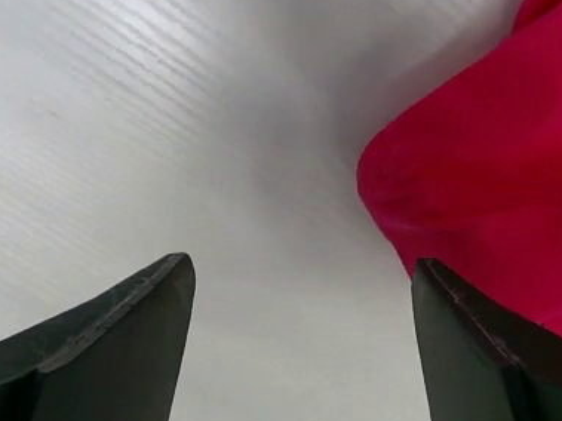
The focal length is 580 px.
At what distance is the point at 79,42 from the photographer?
0.561 ft

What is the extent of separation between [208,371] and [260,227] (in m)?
0.07

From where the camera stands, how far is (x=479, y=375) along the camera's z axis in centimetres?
9.0

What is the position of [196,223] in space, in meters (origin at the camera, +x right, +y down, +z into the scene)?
(-0.028, 0.004, 0.198)

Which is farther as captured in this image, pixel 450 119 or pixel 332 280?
pixel 332 280

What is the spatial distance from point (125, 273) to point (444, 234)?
0.11m

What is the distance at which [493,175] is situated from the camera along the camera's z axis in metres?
0.17

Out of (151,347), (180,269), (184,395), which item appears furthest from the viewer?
(184,395)

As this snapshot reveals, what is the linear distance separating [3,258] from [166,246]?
0.06 meters

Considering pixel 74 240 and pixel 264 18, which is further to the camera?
pixel 74 240

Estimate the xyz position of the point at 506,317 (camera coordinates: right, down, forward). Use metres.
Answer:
(0.039, 0.019, 0.098)

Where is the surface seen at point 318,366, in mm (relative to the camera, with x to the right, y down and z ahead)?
(15, 61, 226)

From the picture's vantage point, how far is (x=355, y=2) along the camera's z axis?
160mm

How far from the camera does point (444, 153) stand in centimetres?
17.2

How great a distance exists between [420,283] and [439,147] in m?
0.05

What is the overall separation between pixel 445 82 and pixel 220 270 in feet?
0.33

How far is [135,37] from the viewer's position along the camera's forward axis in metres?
0.17

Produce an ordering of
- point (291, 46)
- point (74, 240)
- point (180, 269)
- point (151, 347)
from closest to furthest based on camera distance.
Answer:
point (151, 347) < point (180, 269) < point (291, 46) < point (74, 240)

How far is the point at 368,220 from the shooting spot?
0.19 m

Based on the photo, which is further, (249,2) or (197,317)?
(197,317)

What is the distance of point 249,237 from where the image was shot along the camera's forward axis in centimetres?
20.0

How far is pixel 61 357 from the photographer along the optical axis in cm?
8.4

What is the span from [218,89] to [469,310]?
4.14 inches
